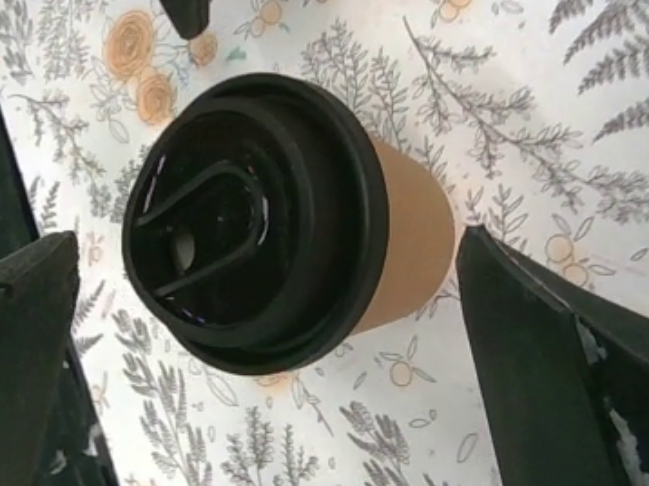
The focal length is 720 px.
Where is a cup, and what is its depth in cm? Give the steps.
Pixel: (274, 223)
Edge pixels: (165, 324), (361, 128)
Size in the image = sqrt((361 - 165)^2 + (324 - 128)^2) = 277 px
Real size: about 7.9 cm
Distance = focal length * real size / size in the image = 720 * 7.9 / 277 = 20.5 cm
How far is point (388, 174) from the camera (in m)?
0.211
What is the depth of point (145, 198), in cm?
21.9
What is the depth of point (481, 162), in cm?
26.7
